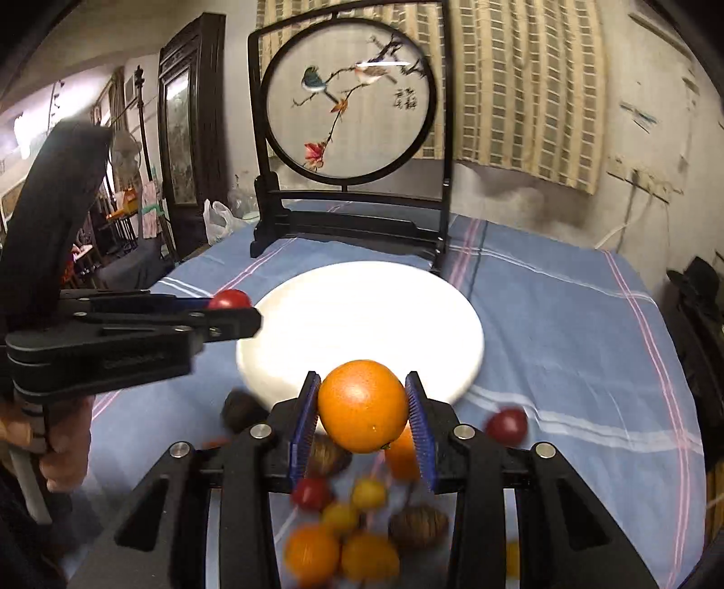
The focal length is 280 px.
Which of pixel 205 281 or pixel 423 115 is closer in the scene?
pixel 423 115

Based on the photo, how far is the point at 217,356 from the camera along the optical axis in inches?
11.67

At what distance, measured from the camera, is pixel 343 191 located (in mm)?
443

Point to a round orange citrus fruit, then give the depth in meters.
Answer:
[363,406], 0.099 meters

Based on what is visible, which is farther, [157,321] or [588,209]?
[588,209]

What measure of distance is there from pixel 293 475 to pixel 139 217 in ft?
7.388

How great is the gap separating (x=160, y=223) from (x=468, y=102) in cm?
187.4

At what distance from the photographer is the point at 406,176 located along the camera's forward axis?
3.268 ft

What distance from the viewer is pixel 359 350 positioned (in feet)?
0.974

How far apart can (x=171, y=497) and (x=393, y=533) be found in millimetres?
160

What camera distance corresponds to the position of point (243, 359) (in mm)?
250

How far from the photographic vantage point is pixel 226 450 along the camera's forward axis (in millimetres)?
62

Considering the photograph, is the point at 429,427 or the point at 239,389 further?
the point at 239,389

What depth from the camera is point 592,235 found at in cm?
78.9

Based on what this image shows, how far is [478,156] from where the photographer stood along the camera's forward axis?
2.614ft

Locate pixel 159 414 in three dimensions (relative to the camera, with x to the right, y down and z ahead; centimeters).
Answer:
(-22.0, 11.5, 22.6)

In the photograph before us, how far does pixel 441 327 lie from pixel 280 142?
406 mm

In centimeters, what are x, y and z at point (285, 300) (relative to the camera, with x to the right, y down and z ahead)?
(-10.0, -1.0, 35.0)
